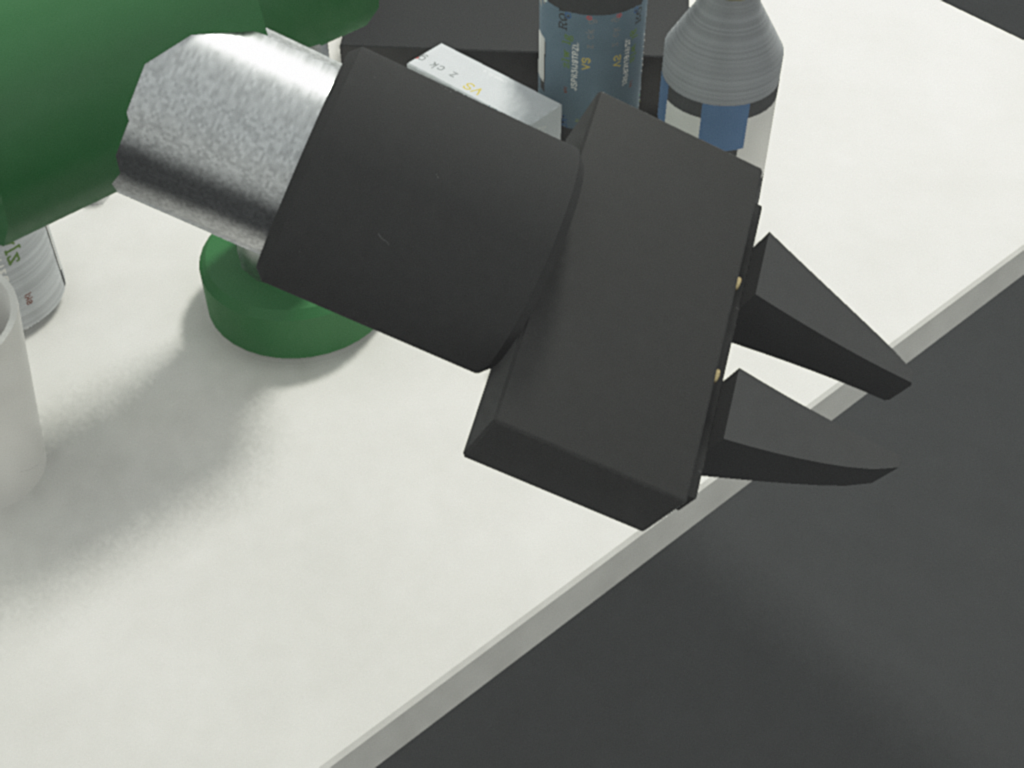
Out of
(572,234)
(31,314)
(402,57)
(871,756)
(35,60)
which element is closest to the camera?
(35,60)

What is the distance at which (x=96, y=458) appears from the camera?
0.656 meters

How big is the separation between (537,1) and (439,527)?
15.48 inches

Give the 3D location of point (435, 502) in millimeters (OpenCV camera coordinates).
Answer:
(-36, 56, 637)

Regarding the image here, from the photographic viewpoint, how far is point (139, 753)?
54.7cm

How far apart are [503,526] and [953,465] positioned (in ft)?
3.356

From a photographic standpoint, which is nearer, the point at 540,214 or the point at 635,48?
the point at 540,214

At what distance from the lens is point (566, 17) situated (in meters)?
0.727

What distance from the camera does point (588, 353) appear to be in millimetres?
377

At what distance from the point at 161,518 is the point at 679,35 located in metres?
0.358

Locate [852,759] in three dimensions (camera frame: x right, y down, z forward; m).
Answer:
(0.322, 0.355, 1.266)

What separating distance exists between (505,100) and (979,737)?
2.828ft

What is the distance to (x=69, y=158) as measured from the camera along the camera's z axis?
34.7 centimetres

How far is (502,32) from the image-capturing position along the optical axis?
834 mm

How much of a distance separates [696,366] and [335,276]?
0.351 feet

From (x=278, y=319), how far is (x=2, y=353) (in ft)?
0.480

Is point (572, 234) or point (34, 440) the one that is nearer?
point (572, 234)

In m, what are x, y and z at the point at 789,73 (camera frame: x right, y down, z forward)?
(0.184, -0.206, 0.887)

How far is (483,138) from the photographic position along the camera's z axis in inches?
14.43

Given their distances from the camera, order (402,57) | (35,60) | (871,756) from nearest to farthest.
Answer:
1. (35,60)
2. (402,57)
3. (871,756)

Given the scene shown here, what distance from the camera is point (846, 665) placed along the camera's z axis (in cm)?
133.7

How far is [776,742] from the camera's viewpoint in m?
1.278
